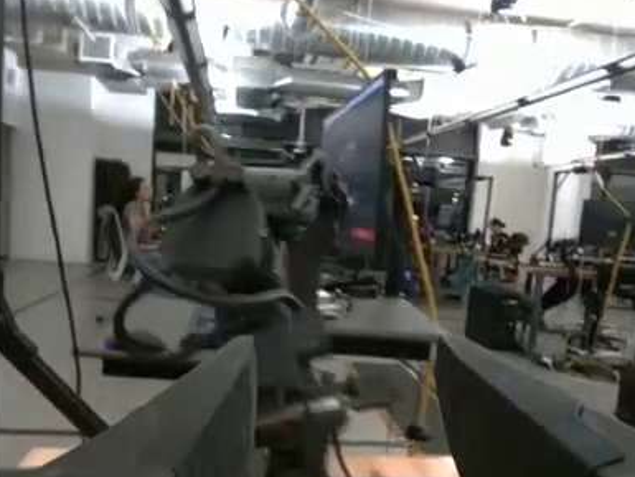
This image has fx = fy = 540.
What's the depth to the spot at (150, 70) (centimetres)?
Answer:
527.2 centimetres
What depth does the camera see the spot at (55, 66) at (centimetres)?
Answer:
529.3 centimetres
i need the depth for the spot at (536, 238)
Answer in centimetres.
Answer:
543.9 centimetres
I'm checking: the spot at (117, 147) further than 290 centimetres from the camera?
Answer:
yep
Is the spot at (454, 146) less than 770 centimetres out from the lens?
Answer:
yep
